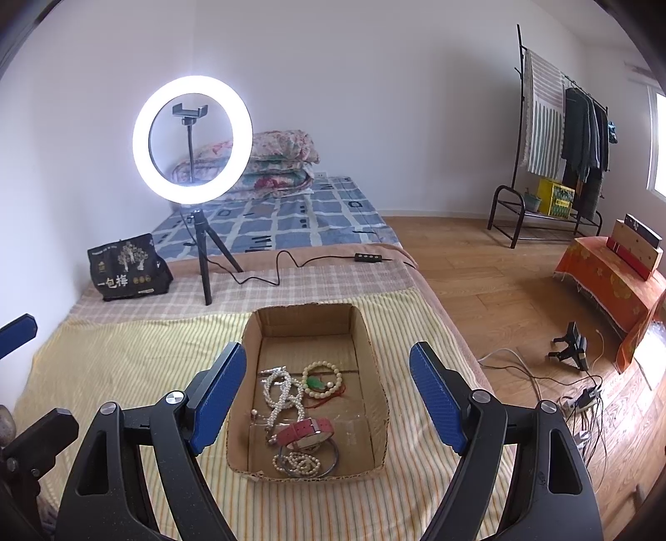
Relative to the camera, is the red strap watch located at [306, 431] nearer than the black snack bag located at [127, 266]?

yes

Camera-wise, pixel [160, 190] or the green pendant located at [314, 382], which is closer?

The green pendant located at [314, 382] is in front.

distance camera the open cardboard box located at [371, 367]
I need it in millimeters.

I'd estimate 315 mm.

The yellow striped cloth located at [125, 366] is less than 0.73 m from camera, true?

yes

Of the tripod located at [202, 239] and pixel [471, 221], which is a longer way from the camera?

Farther: pixel [471, 221]

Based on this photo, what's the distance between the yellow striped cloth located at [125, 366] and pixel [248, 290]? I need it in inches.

Straight line: 13 in.

